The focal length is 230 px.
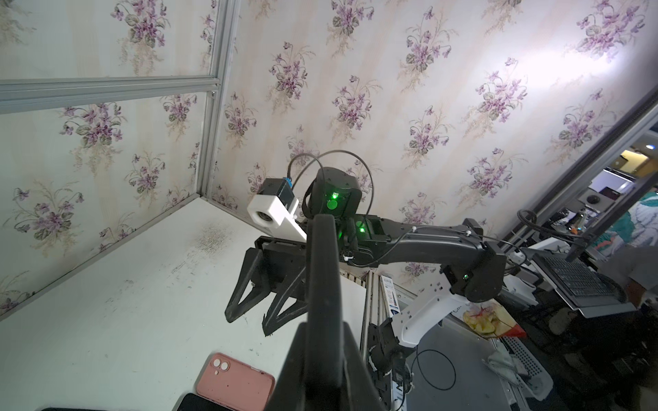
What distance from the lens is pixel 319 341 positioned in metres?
0.065

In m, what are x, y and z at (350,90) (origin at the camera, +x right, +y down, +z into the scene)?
(0.075, -0.313, 0.688)

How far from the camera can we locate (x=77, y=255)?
55.8cm

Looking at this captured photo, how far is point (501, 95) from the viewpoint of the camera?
607 mm

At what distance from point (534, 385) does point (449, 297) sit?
1.170 m

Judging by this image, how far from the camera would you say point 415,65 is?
62.8 cm

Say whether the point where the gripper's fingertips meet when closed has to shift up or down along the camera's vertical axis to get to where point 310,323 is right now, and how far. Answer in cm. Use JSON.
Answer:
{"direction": "up", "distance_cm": 1.7}

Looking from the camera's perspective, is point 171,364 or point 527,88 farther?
point 527,88

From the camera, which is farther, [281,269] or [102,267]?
[102,267]

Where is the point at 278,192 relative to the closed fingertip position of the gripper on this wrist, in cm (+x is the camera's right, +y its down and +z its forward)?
(-5.5, -6.2, 17.3)

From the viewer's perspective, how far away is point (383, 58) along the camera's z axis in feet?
2.089

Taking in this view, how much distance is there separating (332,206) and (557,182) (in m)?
0.718

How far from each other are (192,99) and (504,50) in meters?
0.859

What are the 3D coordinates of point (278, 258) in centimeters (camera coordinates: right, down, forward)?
(-6.1, 6.8, 30.6)

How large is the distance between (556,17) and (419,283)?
0.812m

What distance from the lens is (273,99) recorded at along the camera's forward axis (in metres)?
0.744

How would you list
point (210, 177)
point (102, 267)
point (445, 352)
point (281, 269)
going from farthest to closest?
point (210, 177) → point (445, 352) → point (102, 267) → point (281, 269)

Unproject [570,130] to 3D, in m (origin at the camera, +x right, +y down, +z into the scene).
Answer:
(0.638, -0.176, 0.598)

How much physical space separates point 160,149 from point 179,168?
11.4cm

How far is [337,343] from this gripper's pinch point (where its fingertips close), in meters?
0.034

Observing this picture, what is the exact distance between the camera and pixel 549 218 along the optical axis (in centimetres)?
66.3

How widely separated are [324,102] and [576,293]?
854 mm

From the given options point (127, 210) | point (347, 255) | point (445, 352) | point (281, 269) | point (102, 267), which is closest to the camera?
point (281, 269)

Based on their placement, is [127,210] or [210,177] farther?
[210,177]

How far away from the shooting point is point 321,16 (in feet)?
2.055

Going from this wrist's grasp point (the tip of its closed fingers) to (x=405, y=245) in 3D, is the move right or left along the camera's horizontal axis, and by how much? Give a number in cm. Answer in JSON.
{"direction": "right", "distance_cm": 13.8}

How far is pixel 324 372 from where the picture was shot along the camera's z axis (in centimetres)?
6.2
